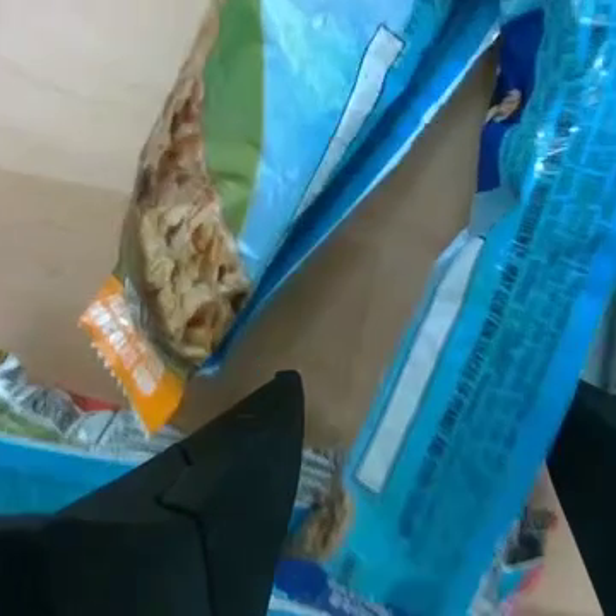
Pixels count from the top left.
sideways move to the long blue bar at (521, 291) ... right: 1 cm
